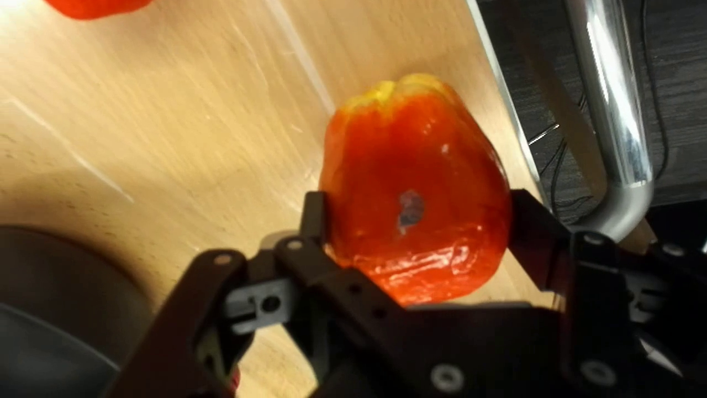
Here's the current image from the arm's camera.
[INFO] the spot at pixel x=25, y=300 depth from viewpoint: 17.4 cm
[INFO] the spot at pixel x=16, y=90 depth: 17.8 cm
[INFO] depth of the spot at pixel x=421, y=173: 13.7 cm
